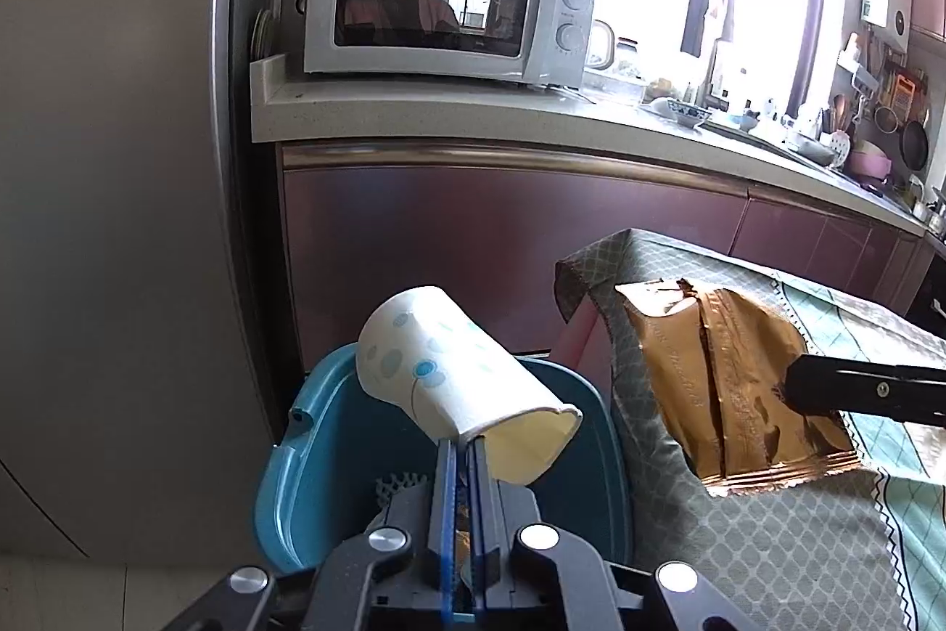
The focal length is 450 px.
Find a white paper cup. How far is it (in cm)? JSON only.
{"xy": [422, 357], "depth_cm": 15.0}
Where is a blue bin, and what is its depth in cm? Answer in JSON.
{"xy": [345, 439], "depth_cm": 30.8}
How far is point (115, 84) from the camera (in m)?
0.238
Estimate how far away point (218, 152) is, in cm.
31.5
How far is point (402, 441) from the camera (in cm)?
35.4
